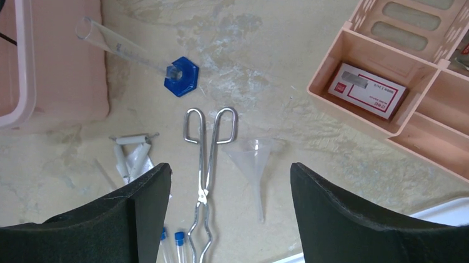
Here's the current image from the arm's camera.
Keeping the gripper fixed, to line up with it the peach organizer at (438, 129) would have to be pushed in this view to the left.
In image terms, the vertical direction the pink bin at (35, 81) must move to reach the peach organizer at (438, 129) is down.
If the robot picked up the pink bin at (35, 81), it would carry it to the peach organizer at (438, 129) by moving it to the right in the frame.
